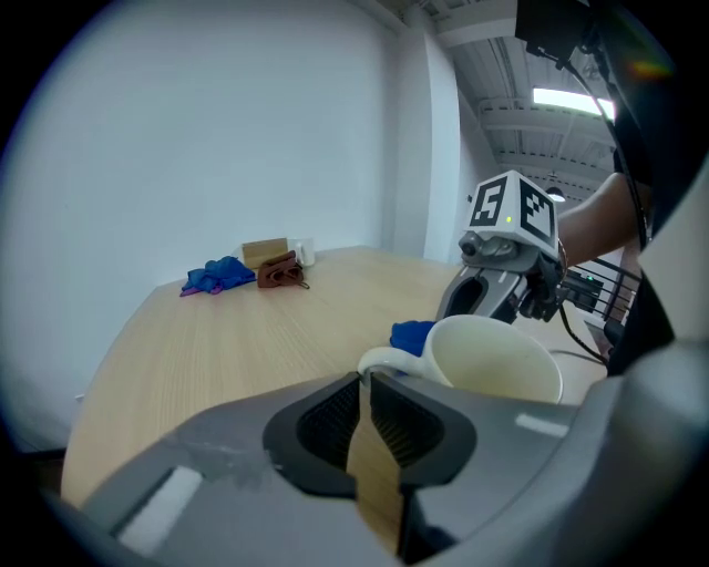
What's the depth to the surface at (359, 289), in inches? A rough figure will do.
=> 15 in.
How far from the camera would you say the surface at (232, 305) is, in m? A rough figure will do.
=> 0.31 m.
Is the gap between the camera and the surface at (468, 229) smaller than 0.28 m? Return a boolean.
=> True
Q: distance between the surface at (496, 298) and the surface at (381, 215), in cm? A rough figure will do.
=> 101 cm.
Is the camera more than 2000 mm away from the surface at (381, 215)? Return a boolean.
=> False
